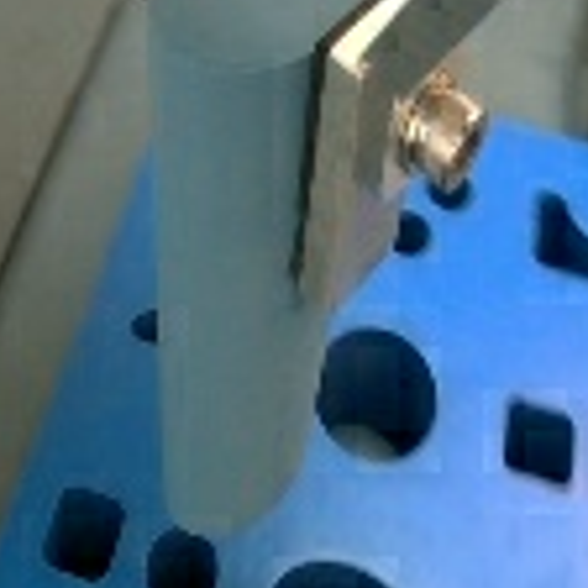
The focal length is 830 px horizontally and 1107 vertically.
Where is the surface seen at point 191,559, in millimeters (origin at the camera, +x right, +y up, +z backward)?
(-34, -66, -268)

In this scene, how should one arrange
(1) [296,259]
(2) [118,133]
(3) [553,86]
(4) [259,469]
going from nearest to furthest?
(1) [296,259]
(4) [259,469]
(2) [118,133]
(3) [553,86]

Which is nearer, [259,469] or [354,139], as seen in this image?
[354,139]

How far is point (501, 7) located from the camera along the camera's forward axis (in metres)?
0.478

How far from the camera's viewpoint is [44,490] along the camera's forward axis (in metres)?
0.262

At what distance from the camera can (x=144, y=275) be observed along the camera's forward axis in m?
0.307

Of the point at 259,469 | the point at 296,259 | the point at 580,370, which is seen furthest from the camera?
the point at 580,370

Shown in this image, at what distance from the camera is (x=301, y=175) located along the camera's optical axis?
12.8 centimetres

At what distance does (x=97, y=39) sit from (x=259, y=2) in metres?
0.349

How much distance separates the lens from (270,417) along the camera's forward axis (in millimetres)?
163

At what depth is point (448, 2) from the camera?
0.109 meters

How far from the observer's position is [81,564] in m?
0.284

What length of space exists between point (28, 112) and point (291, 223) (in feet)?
0.967

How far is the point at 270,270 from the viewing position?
0.449ft

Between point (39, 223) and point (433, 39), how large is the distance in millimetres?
302

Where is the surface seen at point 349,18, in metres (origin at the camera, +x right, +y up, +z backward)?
(0.007, 0.029, -0.119)

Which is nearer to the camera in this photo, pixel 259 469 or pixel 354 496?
pixel 259 469

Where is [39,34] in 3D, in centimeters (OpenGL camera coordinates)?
(-12.8, 9.8, -40.7)

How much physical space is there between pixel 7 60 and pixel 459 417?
24.6 centimetres

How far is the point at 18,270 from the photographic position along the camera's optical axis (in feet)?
1.202

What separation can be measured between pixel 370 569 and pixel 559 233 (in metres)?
0.145

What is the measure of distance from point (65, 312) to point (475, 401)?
0.178 meters

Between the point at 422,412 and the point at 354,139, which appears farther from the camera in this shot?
the point at 422,412
